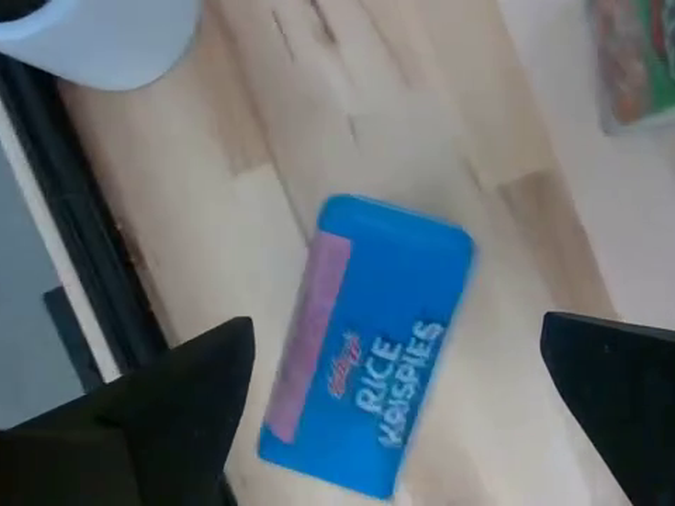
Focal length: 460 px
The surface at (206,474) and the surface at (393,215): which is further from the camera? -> the surface at (393,215)
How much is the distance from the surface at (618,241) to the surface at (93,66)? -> 25.8 centimetres
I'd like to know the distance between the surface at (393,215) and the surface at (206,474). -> 6.7 centimetres
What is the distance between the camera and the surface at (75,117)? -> 25.2 centimetres
